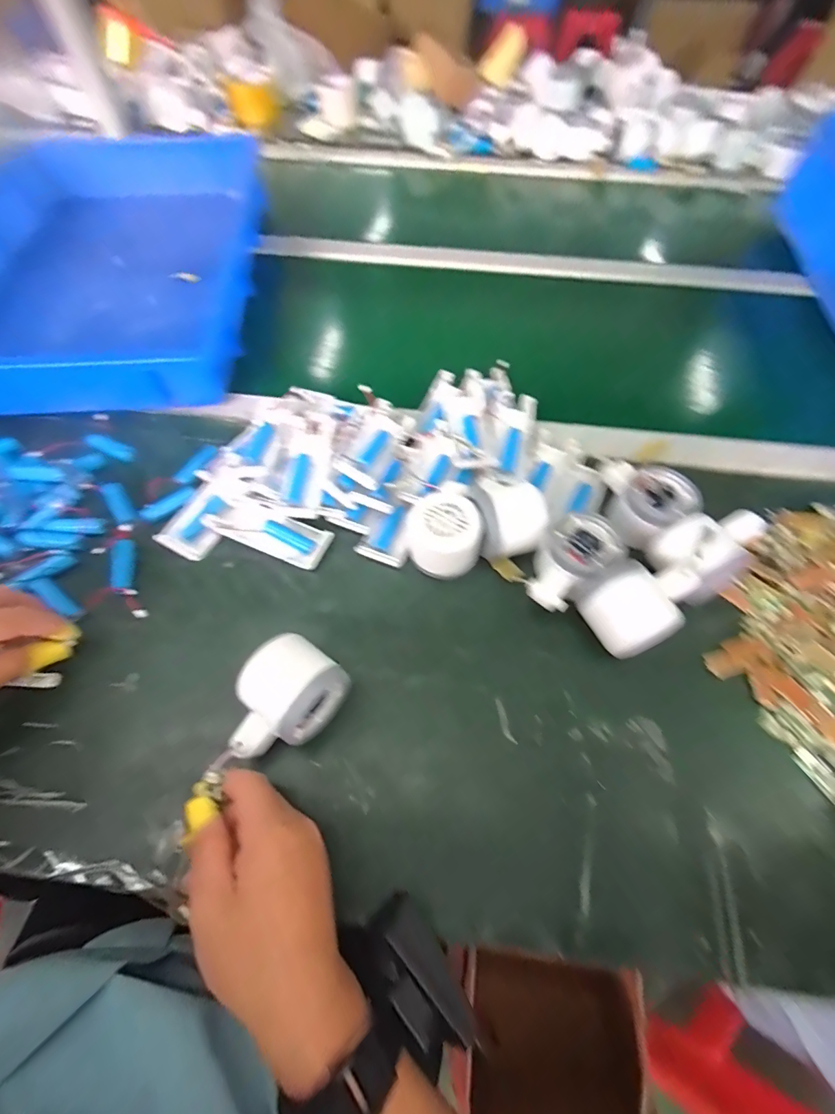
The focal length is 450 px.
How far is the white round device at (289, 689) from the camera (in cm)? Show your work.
Endpoints: (291, 632), (291, 746)
Physical size ≈ 7.8 cm
Size in pixels = 746 - 632 = 114 px
Depth = focal length · physical size / size in pixels = 450 · 7.8 / 114 = 30.8 cm
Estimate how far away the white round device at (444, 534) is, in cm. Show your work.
Endpoints: (445, 488), (445, 579)
Physical size ≈ 7.8 cm
Size in pixels = 579 - 488 = 91 px
Depth = focal length · physical size / size in pixels = 450 · 7.8 / 91 = 38.6 cm
